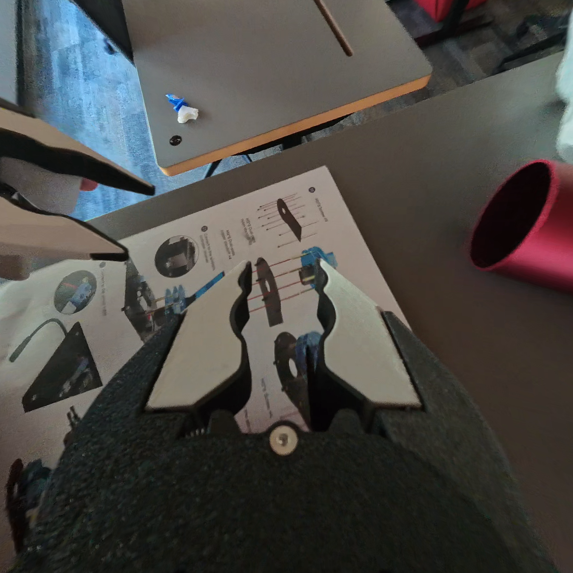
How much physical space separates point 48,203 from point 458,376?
28.1 centimetres

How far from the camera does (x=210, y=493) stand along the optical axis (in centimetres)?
4.4

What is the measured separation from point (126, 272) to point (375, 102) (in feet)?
2.451

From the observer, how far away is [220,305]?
0.097 metres

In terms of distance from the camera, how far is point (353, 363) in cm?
7.3

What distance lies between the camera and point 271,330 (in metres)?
0.162

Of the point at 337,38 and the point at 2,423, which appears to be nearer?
the point at 2,423

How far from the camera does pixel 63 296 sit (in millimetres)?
185

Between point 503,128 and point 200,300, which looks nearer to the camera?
point 200,300

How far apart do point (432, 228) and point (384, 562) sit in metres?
0.178

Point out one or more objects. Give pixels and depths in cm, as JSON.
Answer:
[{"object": "booklet", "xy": [341, 235], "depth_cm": 17.5}, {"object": "small blue-and-white scrap", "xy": [184, 108], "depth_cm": 64.6}]

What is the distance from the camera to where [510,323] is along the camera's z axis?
147 mm

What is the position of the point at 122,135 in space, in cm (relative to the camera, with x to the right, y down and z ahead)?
(-115.3, -106.7, 169.3)

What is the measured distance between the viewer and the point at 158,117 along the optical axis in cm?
67.3

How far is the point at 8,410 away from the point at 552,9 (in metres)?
3.062

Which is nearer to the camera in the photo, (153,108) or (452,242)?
(452,242)

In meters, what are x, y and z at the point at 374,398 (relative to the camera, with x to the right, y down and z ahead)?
(0.023, 0.029, 0.063)

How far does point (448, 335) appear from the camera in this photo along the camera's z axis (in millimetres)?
149
